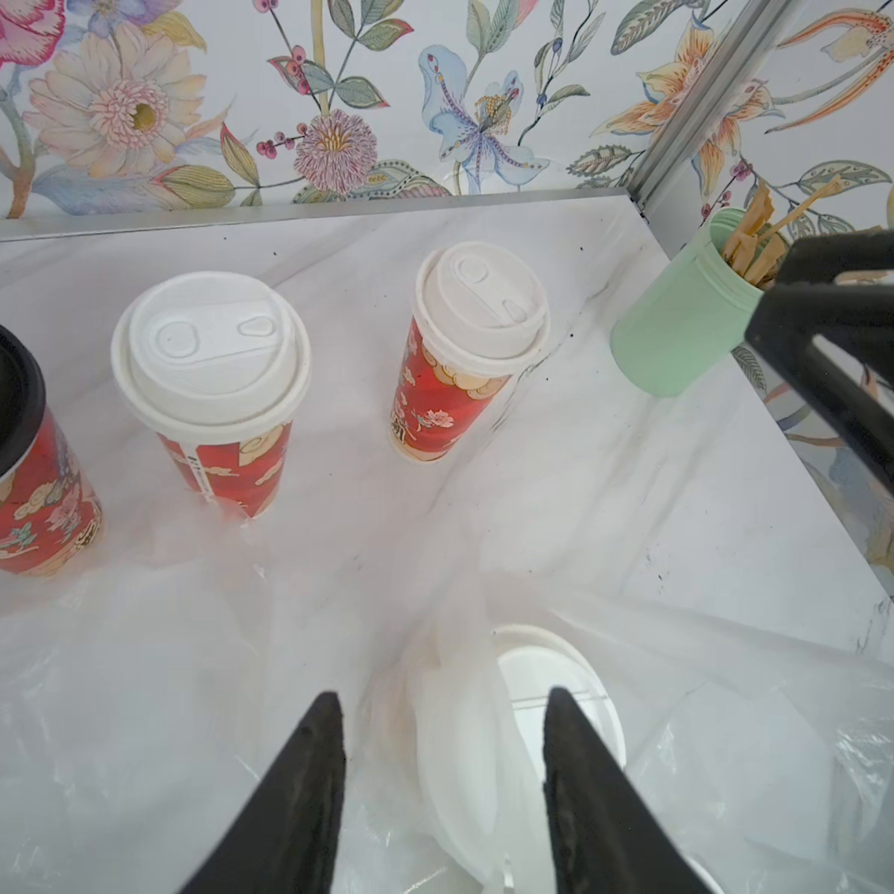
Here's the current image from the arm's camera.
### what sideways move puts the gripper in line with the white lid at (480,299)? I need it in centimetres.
Right by 2.0 centimetres

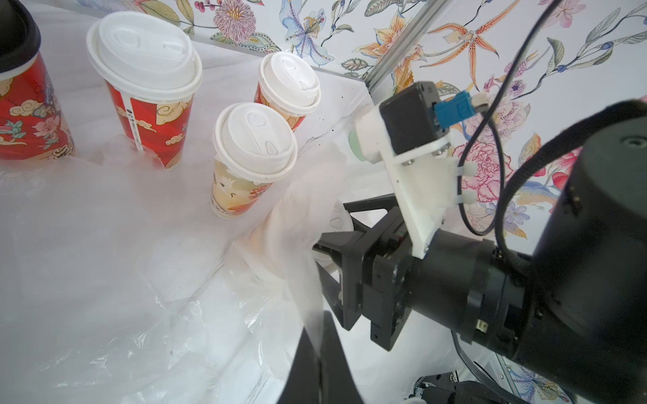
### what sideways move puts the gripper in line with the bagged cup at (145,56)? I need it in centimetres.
Left by 15.7 centimetres

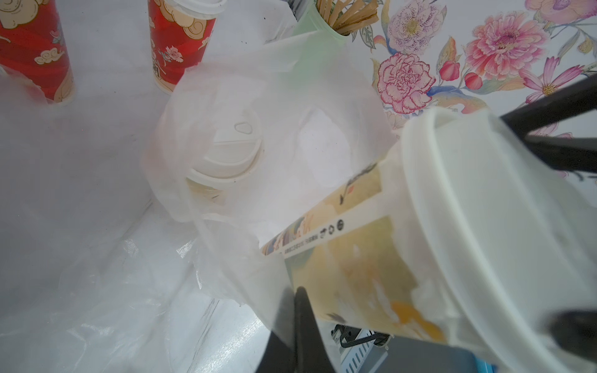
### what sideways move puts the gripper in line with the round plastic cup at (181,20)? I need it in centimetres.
Left by 12.9 centimetres

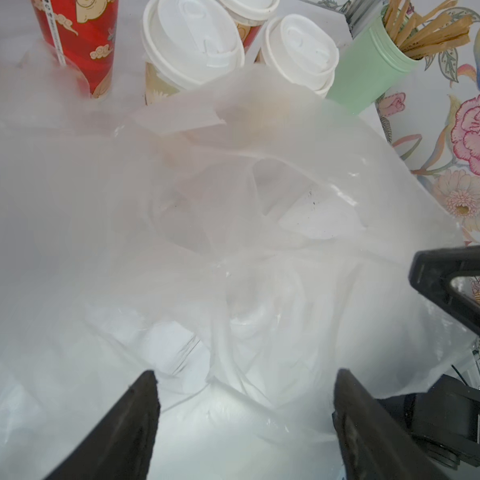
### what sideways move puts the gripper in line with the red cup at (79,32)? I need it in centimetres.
Left by 15.8 centimetres

